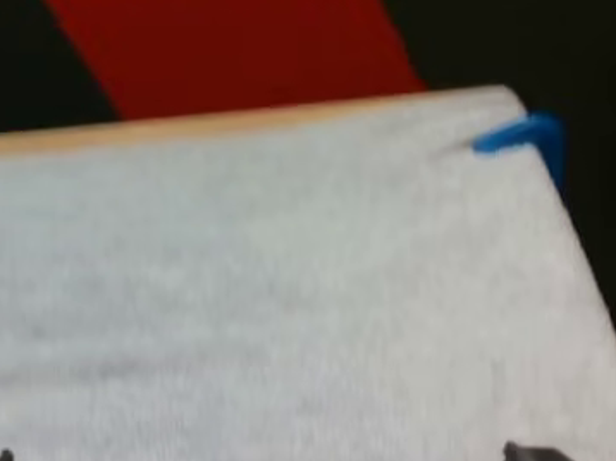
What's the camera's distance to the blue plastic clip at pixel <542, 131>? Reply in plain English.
Estimated at 660 millimeters.

